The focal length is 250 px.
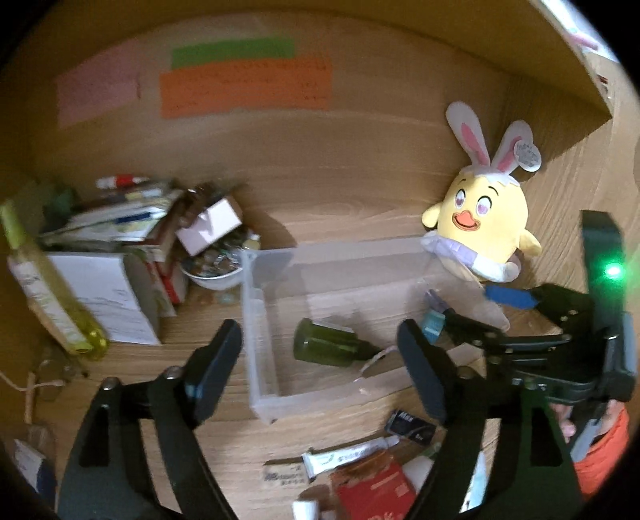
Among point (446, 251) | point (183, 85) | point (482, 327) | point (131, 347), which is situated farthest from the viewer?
point (446, 251)

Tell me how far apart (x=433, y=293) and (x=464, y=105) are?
0.28 metres

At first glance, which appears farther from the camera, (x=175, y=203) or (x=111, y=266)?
(x=175, y=203)

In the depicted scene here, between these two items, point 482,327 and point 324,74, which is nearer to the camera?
point 482,327

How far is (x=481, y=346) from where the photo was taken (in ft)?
0.45

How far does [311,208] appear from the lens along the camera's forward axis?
0.36m

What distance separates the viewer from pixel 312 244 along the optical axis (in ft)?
1.30

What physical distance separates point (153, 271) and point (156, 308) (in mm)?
55

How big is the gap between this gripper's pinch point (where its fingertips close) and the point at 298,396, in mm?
64

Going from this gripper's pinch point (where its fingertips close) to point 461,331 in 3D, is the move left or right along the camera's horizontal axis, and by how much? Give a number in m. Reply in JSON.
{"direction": "right", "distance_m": 0.111}

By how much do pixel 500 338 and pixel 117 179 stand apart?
434mm

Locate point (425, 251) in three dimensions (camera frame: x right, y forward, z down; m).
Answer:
(0.148, 0.323, -0.010)

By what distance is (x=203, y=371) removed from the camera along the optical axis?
7.2 cm

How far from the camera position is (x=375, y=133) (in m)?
0.30

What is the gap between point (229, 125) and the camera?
251 mm

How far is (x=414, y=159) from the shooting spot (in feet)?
1.11

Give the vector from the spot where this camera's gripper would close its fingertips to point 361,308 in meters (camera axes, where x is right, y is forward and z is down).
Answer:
(0.053, 0.176, 0.028)

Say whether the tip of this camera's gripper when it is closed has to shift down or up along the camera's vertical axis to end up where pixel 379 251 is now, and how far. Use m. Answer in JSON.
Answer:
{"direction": "up", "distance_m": 0.044}

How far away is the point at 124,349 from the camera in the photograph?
0.22m

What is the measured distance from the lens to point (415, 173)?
35.6 cm

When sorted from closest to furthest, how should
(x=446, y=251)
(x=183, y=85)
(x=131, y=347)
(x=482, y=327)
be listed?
(x=482, y=327) < (x=183, y=85) < (x=131, y=347) < (x=446, y=251)

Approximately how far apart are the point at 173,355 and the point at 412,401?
267 mm

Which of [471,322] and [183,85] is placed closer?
[471,322]

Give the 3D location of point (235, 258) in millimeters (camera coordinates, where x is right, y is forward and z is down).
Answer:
(-97, 274, -1)

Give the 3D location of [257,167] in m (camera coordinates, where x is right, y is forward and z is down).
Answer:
(-0.081, 0.296, -0.119)

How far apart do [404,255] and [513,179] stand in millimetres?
214

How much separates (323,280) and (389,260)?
0.09 metres
